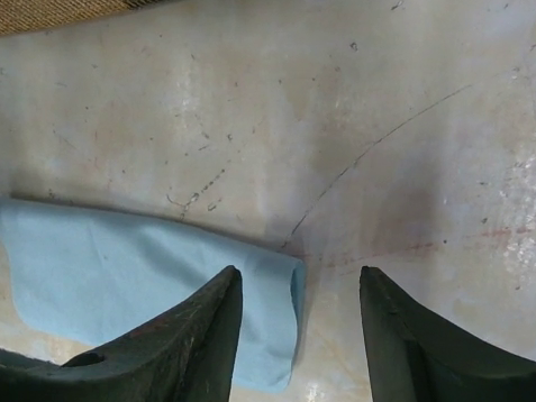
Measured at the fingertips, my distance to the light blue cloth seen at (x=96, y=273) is 10 cm.
